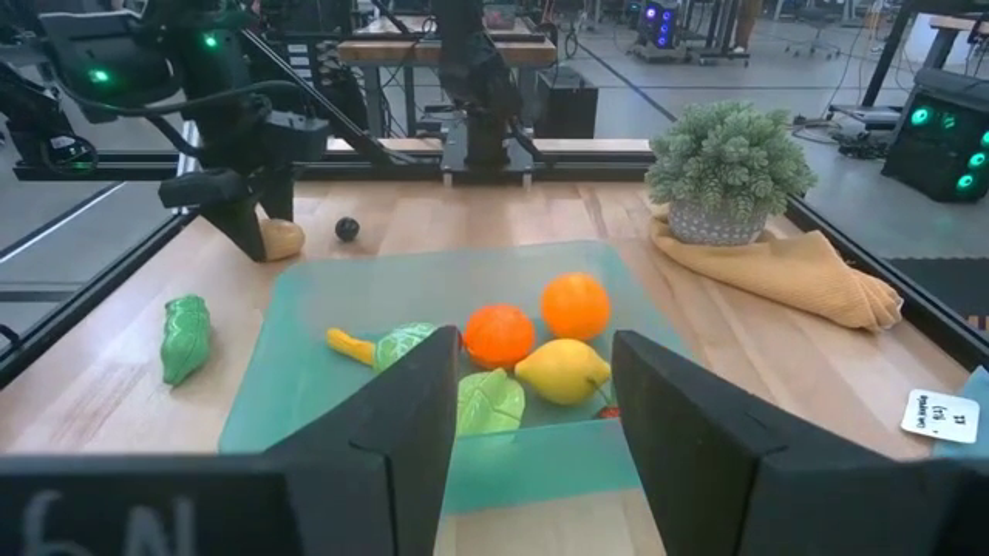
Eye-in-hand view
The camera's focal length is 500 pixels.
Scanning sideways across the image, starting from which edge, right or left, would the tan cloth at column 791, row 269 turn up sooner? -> right
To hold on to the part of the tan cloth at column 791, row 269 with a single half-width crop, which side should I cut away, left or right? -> left
